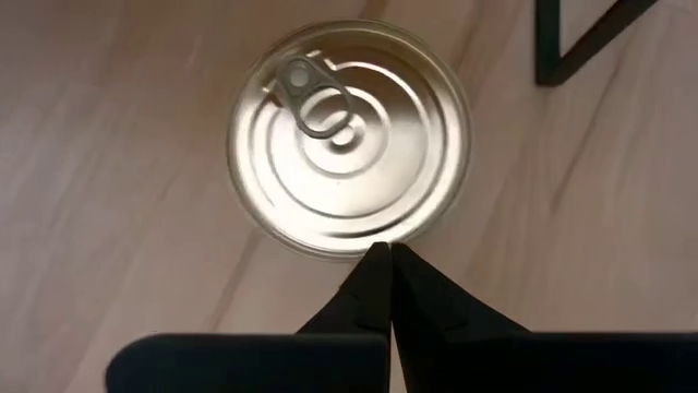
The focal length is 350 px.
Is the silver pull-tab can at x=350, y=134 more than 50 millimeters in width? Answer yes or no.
yes

